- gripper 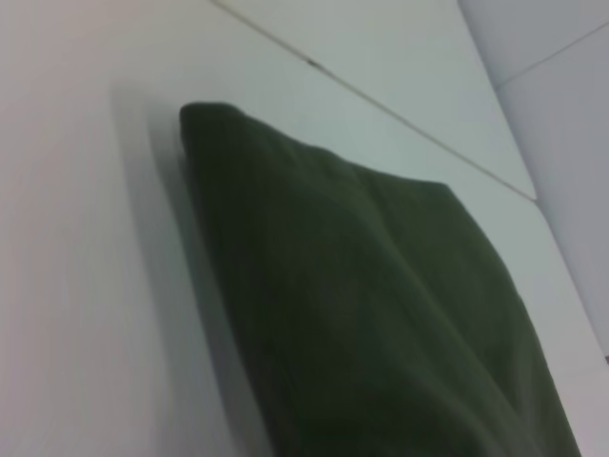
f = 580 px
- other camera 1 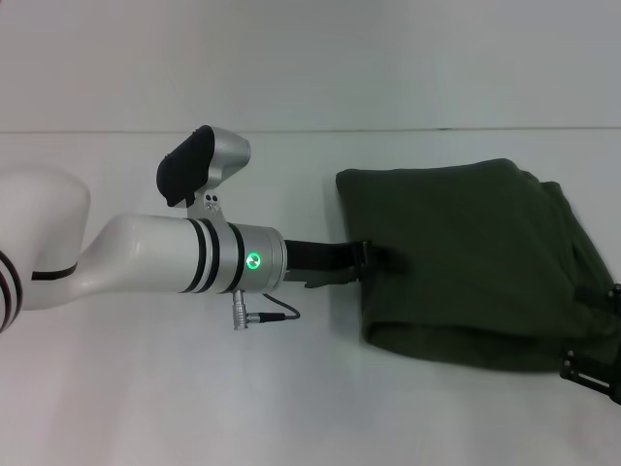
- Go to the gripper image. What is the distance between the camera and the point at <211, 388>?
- 19.5 centimeters.
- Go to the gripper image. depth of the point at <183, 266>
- 20.9 centimeters.
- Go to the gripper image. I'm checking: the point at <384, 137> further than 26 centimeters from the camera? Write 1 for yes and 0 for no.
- 1
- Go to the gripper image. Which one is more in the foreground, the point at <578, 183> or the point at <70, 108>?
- The point at <70, 108>.
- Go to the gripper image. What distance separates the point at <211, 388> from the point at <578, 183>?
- 65.6 centimeters.
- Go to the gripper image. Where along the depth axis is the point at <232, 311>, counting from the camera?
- 21.1 centimeters.
